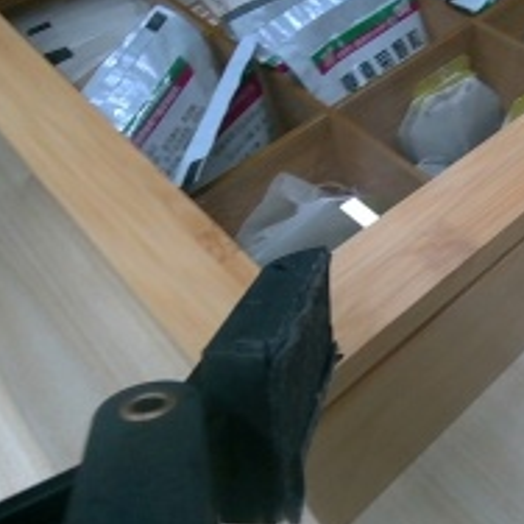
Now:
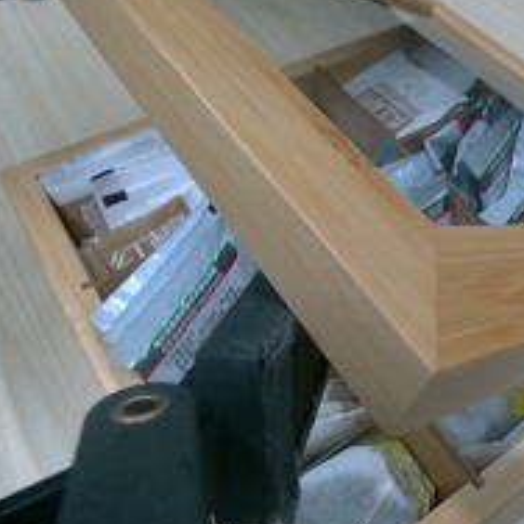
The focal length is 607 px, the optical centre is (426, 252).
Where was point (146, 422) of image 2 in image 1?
on the gripper
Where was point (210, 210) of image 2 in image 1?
[156, 24]
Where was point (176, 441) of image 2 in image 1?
on the gripper
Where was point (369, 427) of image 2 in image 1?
hidden
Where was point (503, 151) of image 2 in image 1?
out of view
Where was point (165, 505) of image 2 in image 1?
on the gripper
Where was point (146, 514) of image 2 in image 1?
on the gripper
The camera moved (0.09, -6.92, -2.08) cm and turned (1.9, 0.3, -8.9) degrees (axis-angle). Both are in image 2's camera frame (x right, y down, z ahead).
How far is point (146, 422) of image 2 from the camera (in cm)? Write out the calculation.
In image 1: it moves with the camera, so can't triangulate
Depth: about 6.2 cm
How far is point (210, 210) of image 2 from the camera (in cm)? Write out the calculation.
In image 1: (156, 24)
Lens distortion: small
Without the rotation = (156, 24) rotated by (-1.9, -0.3, 8.9) degrees = (192, 8)
Disparity in y = 8 - 210 = -202 px
Pixels from centre = 8 - 252 = -244 px
Depth = (focal length * move down - pixels from centre * move ahead) / disparity = (607 * (-6.92) - (-244) * (-2.08)) / (-202) = (-4200.44 - 507.52) / (-202) = -4707.96 / (-202) = 23.3 cm
